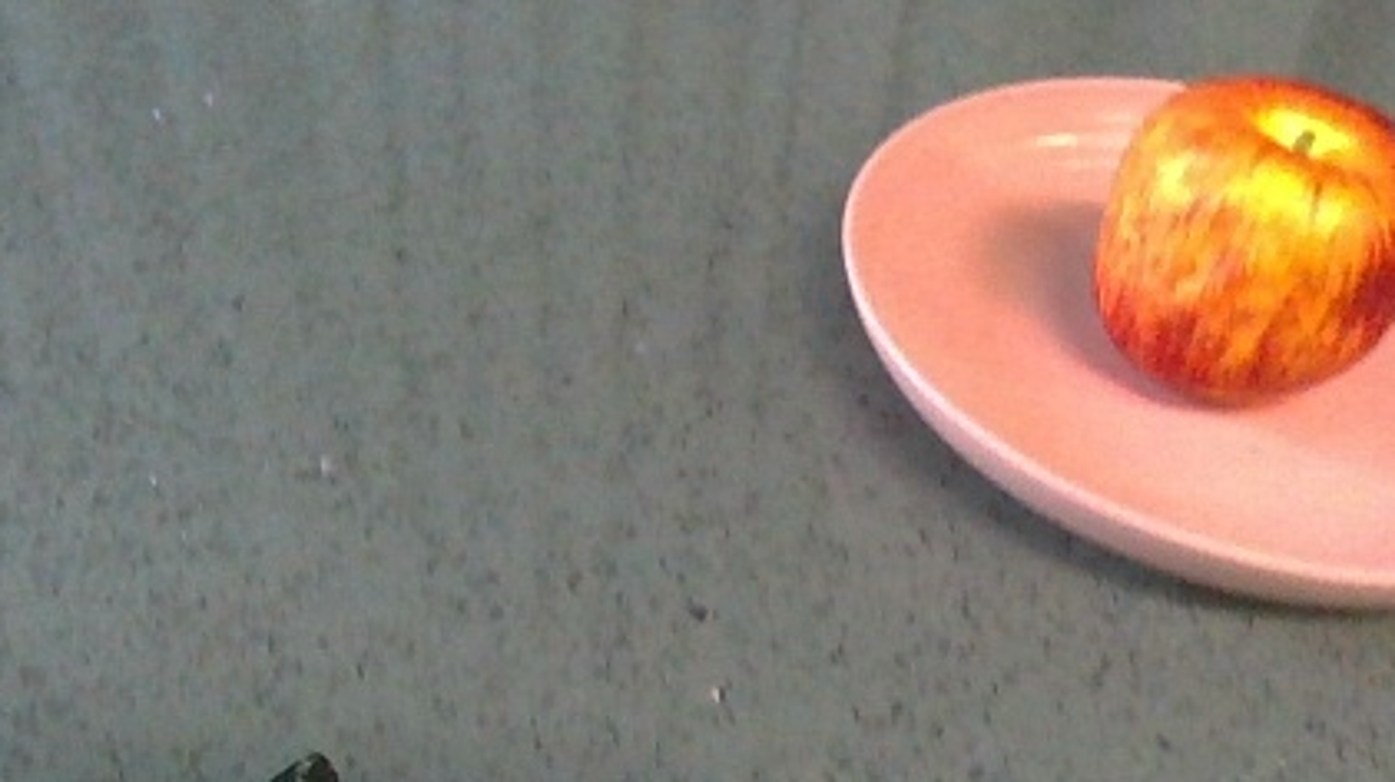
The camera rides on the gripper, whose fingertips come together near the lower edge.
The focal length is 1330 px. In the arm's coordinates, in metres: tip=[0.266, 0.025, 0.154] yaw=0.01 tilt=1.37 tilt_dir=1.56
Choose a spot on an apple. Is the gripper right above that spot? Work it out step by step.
Apple: at (1264, 233)
Where the gripper would land: below the picture
Gap right in the picture ~ 0.100 m
Gap up in the picture ~ 0.176 m
Picture right, in the arm's axes = (cos(yaw), sin(yaw)) = (cos(0.01), sin(0.01)) = (1.000, 0.010)
Picture up, in the arm's axes = (-sin(yaw), cos(yaw)) = (-0.010, 1.000)
Move = gap right * picture right + gap up * picture up = 0.100 * (1.000, 0.010) + 0.176 * (-0.010, 1.000) = (0.098, 0.177) m
New position = tip + move = (0.266, 0.025) + (0.098, 0.177) = (0.364, 0.202) m
Distance to move = sqrt(0.098**2 + 0.177**2) = 0.202 m
Lined up (within 0.02 m)? 0.202 >= 0.02, so no
